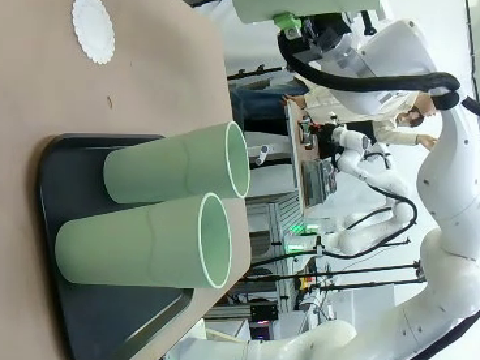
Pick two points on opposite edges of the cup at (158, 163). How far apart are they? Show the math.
Actual span ≈ 16.1 cm
Endpoints: (105, 166), (247, 159)
Span in pixels = sqrt((247 - 105)^2 + (166 - 159)^2) = 142 px
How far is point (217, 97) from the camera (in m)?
1.12
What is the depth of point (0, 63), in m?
0.39
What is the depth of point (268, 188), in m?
2.63
